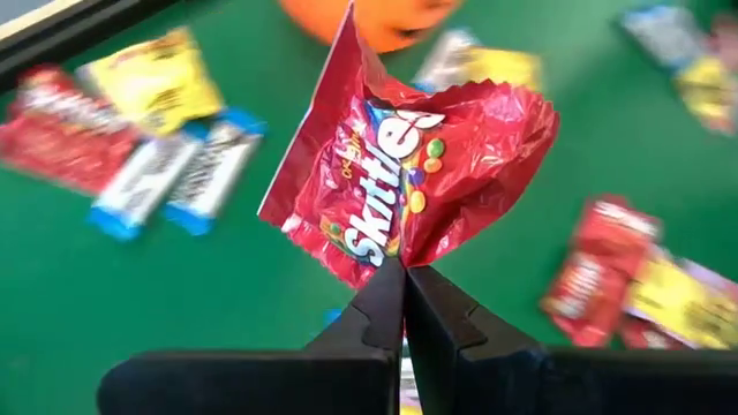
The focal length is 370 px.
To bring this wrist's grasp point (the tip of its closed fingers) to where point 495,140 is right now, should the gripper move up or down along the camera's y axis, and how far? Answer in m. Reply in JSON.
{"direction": "up", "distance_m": 0.038}

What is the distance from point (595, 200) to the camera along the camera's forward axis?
0.366 meters

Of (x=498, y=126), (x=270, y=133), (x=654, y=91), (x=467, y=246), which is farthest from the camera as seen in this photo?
(x=654, y=91)

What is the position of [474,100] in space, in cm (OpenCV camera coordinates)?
(2.9, -3.1, 10.4)

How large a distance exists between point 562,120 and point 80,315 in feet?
1.424

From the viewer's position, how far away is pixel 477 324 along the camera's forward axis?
6.6cm

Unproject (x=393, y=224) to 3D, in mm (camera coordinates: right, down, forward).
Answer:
(7, 4, 110)

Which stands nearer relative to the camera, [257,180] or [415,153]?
[415,153]

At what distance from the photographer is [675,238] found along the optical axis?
15.14 inches

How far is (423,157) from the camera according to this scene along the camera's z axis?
103mm

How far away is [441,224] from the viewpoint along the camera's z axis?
10.4 centimetres

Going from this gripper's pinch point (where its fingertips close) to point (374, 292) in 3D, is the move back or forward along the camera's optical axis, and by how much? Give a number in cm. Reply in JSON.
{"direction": "back", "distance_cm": 3.0}

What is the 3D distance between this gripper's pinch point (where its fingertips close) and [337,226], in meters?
0.027

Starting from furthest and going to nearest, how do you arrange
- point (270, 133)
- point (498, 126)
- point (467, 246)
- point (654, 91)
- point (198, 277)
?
point (654, 91) > point (467, 246) > point (270, 133) > point (198, 277) > point (498, 126)

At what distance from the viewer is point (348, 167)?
0.384 ft

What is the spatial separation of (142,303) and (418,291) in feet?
0.790

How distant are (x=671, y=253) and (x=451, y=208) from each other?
401 mm

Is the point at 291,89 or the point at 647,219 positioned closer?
the point at 291,89

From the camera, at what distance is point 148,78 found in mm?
262

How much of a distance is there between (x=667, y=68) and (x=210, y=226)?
51.7cm

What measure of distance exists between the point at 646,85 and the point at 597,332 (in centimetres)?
28.2

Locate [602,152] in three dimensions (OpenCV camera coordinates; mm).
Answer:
(237, -60, 380)

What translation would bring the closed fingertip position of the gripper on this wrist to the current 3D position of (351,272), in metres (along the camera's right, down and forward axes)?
(-0.017, 0.001, 0.011)

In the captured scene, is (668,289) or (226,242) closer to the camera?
(226,242)

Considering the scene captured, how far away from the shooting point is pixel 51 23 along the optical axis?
254 mm

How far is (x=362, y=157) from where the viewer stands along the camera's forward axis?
0.114m

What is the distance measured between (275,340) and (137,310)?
9.4 centimetres
